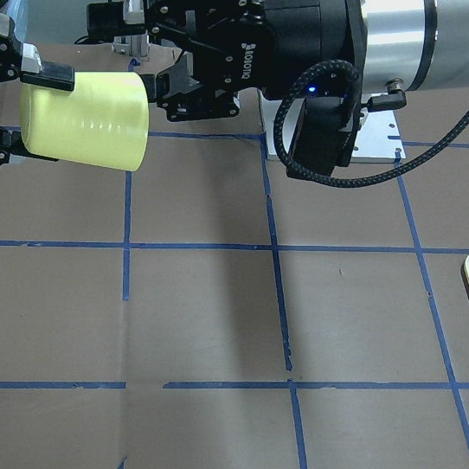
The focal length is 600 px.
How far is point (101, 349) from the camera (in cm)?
87.5
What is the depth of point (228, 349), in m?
0.884
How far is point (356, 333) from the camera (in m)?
0.910
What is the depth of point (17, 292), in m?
0.917
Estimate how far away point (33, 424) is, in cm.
81.8
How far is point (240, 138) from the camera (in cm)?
109.3
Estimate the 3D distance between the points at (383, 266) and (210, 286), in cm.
28.6
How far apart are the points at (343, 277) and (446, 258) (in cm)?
17.9
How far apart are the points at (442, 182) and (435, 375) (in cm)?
38.2
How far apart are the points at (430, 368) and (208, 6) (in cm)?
69.5
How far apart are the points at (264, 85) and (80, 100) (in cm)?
13.3
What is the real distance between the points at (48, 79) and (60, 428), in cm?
52.1
